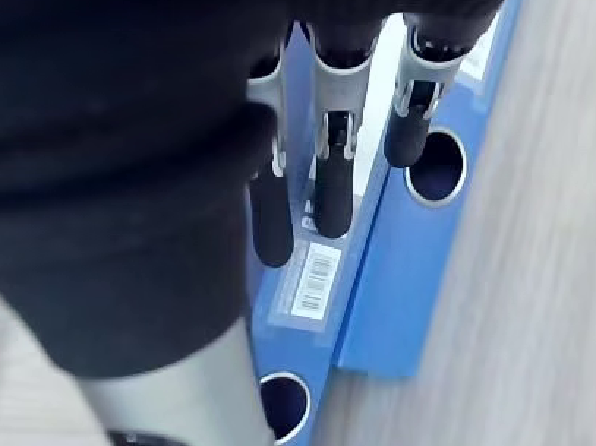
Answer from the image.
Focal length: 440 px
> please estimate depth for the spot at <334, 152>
14.1 cm
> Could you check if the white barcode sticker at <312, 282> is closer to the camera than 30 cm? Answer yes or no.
Yes
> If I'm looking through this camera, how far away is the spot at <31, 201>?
4.5 cm
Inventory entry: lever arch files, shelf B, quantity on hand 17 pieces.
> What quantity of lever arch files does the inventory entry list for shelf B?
17 pieces
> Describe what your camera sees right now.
Blue binders with round, metal-rimmed holes in their spines lie on a pale, wood-like surface. A black and silver robotic hand with dark fingertips reaches over them, covering much of the left and top of the view.
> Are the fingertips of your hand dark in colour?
Yes, they are black.
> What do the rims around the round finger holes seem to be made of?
They seem to be made of shiny metal.
